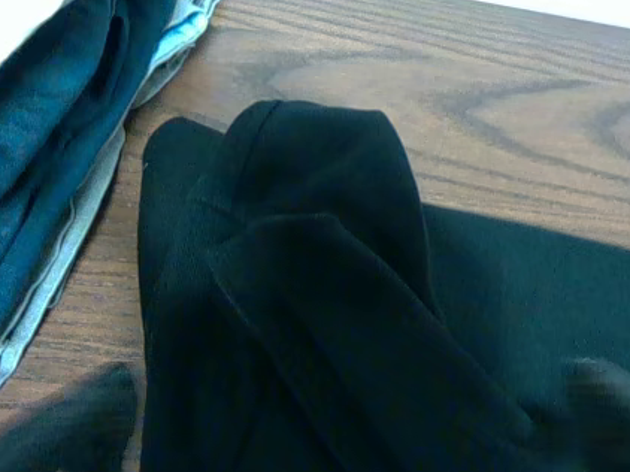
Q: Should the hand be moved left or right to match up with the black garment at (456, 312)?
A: Going by the photo, right.
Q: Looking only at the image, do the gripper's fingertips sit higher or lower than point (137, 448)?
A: The gripper's fingertips are higher in the image.
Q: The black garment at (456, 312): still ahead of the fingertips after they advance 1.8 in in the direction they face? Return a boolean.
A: true
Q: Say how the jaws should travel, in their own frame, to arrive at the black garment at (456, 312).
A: Go 1.8 in right, 2.4 in down and 4.1 in forward.
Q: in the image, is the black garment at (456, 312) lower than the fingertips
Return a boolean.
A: False.
